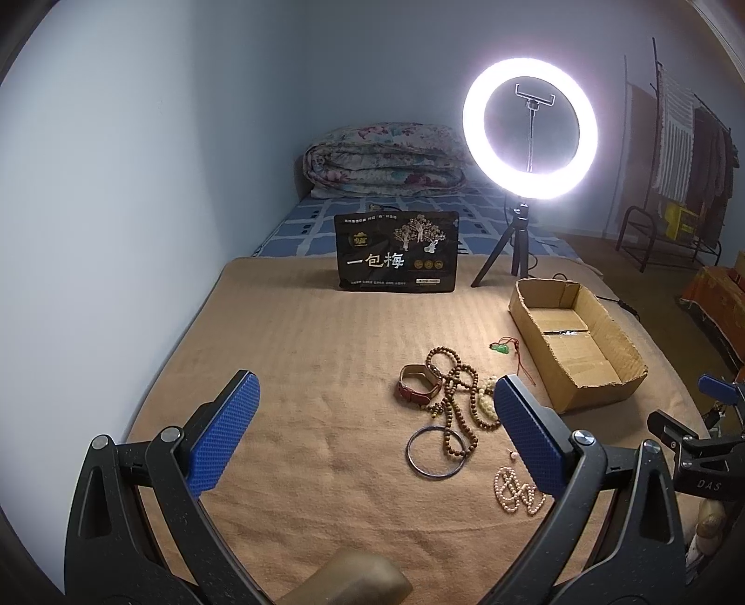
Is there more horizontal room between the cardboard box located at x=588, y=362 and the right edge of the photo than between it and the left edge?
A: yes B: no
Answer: B: no
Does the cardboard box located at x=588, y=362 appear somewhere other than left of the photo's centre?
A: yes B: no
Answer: A: yes
